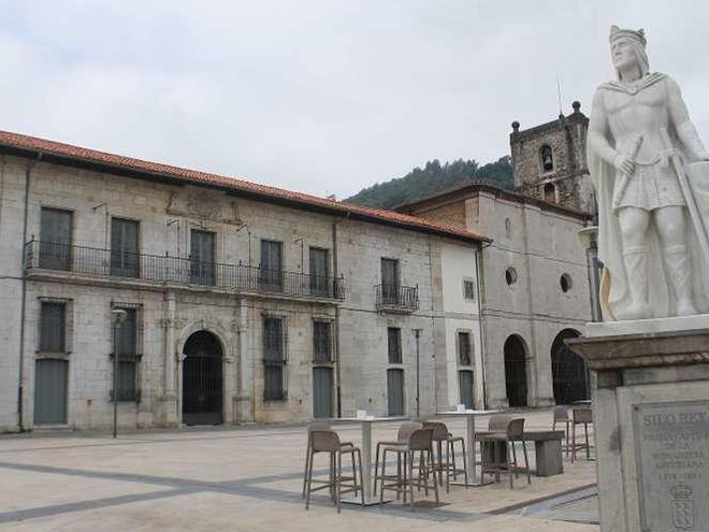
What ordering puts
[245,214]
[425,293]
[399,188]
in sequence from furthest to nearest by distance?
[399,188] → [425,293] → [245,214]

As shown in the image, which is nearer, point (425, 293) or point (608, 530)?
point (608, 530)

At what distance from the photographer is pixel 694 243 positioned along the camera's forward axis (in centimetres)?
474

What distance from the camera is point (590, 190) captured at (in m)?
49.4

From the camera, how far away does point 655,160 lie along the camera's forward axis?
190 inches

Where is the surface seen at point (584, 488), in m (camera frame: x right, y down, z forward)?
(2.56, 2.47, 8.22)

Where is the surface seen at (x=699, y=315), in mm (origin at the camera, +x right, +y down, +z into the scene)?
(2093, 300, 4482)

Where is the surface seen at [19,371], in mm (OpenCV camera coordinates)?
(-9701, 3052, 21347)

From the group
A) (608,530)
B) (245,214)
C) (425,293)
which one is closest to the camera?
(608,530)

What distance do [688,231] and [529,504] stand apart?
3594 millimetres

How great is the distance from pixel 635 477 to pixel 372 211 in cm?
2813

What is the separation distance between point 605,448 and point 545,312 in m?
34.9

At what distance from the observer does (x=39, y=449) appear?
1520cm

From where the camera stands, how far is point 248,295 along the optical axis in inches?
1049

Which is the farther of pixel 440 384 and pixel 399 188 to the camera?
pixel 399 188

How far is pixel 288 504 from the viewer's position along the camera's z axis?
743cm

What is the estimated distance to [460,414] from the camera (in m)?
8.65

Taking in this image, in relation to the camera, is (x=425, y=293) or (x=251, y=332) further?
(x=425, y=293)

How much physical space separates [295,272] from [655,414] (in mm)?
24634

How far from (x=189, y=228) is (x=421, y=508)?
20407 millimetres

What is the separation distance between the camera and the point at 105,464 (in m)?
11.6

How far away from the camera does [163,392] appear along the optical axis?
24.1 meters

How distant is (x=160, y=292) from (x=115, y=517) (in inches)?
730
